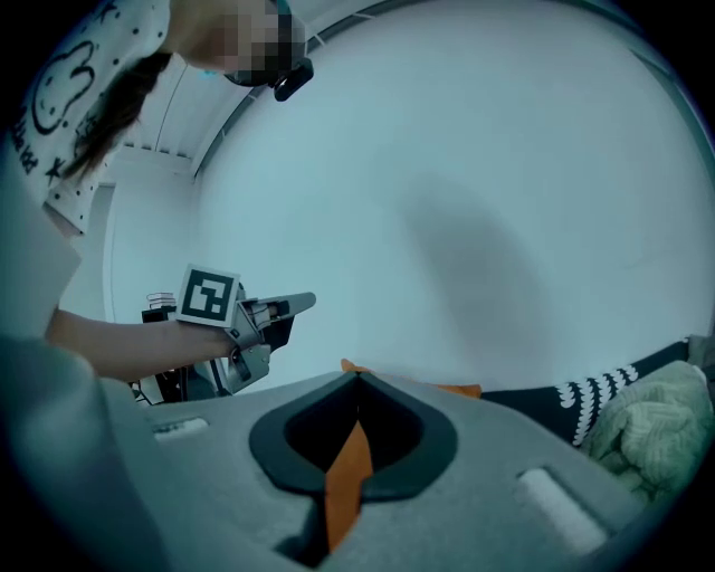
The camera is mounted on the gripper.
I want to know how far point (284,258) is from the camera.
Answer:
Approximately 65.2 centimetres.
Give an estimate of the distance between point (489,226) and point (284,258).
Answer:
Approximately 69.3 centimetres.
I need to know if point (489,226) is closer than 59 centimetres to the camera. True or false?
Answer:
True.
